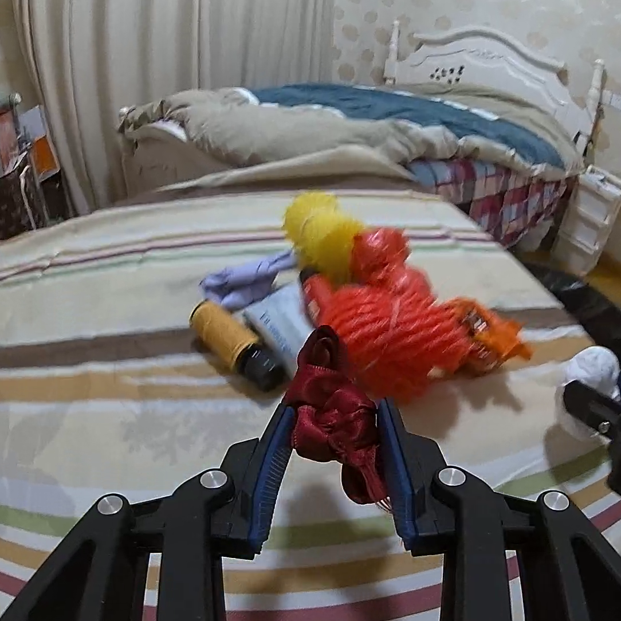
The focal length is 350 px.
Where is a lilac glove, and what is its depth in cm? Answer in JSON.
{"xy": [244, 280], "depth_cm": 24.9}
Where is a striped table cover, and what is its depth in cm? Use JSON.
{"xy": [43, 353], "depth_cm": 19.8}
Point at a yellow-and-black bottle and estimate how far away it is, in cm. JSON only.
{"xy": [232, 344], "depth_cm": 19.6}
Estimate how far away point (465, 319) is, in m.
0.199
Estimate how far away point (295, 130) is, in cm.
54.4
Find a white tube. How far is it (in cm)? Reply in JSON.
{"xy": [278, 327], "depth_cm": 20.7}
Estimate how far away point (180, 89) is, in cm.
150.2
